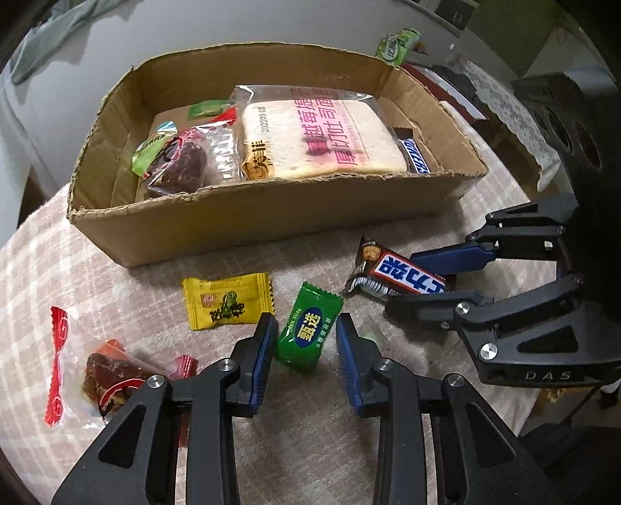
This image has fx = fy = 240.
1. how wide the green packet at (315, 309) is?
about 2.3 cm
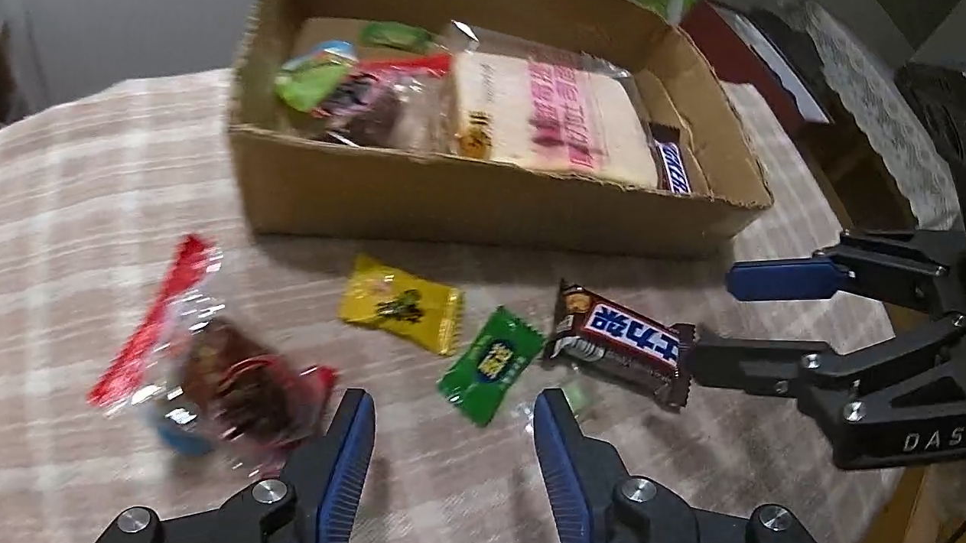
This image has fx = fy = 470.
2. how wide the yellow packet at (385, 297) is?
about 2.4 cm
